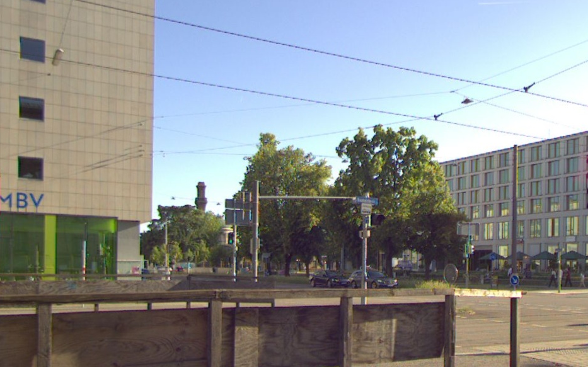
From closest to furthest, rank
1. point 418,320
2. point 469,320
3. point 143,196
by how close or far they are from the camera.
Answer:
point 418,320 → point 469,320 → point 143,196

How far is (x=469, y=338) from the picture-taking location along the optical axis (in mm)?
11786

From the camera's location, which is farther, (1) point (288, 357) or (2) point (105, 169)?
(2) point (105, 169)

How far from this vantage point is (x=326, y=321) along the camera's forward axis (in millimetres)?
6317

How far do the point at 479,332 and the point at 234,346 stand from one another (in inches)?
336

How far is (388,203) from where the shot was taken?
6277 centimetres

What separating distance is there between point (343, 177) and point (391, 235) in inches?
358

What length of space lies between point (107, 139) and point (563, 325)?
103 feet

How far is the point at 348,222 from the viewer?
69.6 metres

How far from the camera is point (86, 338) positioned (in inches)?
208

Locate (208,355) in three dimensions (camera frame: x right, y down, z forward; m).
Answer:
(-0.78, 1.52, 5.63)

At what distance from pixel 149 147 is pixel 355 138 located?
1186 inches

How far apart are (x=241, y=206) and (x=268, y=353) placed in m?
29.6

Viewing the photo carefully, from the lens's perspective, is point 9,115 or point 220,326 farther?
point 9,115

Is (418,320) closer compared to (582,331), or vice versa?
(418,320)

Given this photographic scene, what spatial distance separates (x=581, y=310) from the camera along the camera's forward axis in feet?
62.3

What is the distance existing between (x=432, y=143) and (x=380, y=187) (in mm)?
7680

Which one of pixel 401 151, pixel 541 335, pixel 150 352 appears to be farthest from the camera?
pixel 401 151

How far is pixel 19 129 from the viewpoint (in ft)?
123

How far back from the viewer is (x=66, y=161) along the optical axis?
38.3m

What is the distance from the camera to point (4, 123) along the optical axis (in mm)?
37093

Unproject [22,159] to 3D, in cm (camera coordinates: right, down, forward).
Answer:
(-1721, -132, 4146)

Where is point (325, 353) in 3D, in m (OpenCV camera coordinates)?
(0.33, 1.69, 6.27)
